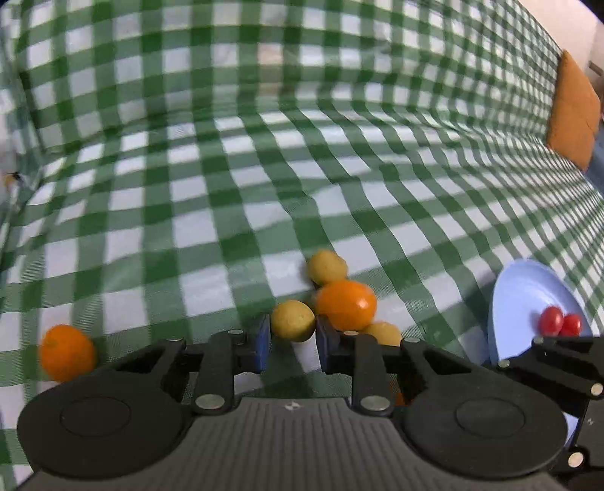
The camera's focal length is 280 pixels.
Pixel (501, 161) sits 16.9 inches from the camera.
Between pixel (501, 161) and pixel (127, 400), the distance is 24.8 inches.
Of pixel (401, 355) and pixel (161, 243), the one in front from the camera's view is pixel (401, 355).
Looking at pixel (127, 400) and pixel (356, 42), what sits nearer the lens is pixel (127, 400).
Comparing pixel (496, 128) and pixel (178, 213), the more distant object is pixel (496, 128).
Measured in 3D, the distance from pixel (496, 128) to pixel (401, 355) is 29.8 inches.
